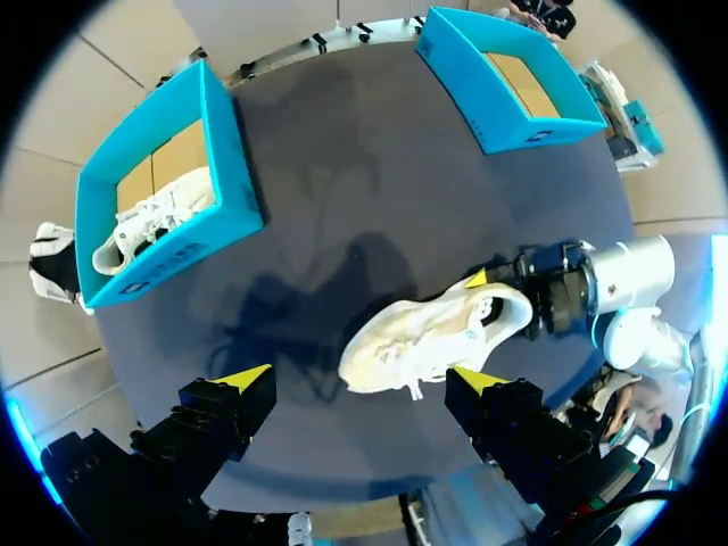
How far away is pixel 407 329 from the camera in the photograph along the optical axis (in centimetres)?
31.2

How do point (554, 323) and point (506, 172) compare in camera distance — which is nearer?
point (554, 323)

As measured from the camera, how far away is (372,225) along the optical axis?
35.9 centimetres

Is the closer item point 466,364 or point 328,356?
point 466,364

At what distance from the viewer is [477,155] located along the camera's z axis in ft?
1.187

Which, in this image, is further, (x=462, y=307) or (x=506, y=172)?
(x=506, y=172)

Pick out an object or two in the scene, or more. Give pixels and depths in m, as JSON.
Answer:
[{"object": "shoe", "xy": [427, 339], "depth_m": 0.275}]

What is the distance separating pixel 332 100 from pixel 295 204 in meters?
0.209

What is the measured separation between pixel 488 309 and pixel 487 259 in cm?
9.1

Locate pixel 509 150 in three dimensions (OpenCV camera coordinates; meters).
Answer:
(0.292, -0.255, 0.364)

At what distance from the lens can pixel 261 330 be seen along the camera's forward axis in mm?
359

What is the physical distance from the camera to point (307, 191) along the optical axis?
351mm

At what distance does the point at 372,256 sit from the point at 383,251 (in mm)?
19

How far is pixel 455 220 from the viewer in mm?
366

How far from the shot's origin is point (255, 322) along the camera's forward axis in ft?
1.173

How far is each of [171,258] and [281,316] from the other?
19.6 cm

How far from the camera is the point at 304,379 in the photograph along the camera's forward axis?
367 mm

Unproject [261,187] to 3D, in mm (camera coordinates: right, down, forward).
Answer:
(-163, -148, 345)
